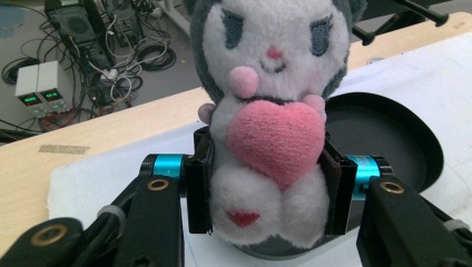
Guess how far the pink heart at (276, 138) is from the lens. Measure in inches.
2.2 in.
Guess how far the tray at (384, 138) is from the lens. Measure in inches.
13.1 in.
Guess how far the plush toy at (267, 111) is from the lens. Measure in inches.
2.3 in.
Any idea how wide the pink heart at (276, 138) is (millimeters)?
I'd estimate 23 mm.
